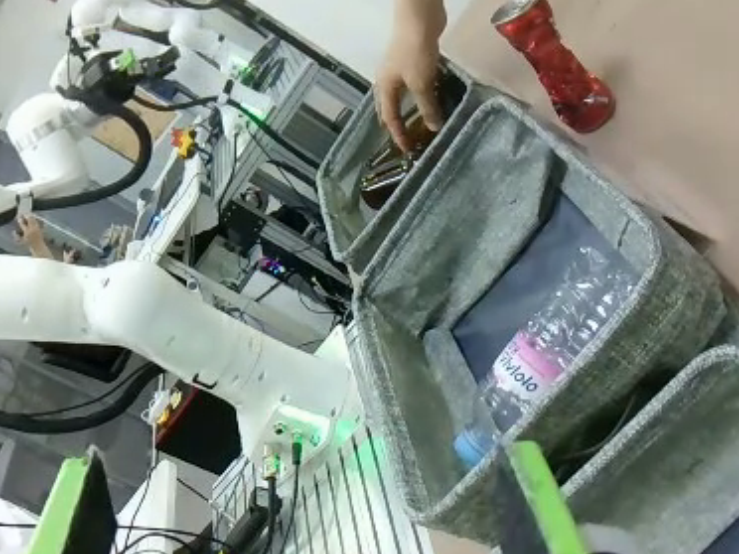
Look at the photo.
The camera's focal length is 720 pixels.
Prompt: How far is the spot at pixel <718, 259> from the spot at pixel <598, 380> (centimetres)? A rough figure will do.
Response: My estimate is 15 cm.

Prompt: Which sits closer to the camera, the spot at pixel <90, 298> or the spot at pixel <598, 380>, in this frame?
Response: I'd say the spot at pixel <598, 380>.

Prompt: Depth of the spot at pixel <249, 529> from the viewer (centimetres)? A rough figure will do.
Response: 98 cm from the camera.

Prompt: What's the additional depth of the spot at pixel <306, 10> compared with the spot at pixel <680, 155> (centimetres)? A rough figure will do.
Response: 132 cm.

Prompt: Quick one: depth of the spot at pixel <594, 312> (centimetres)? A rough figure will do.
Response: Around 50 cm.

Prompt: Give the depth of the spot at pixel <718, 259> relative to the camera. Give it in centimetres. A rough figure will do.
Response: I'd say 44 cm.

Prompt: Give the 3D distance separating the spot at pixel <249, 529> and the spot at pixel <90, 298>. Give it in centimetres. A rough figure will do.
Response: Looks like 40 cm.

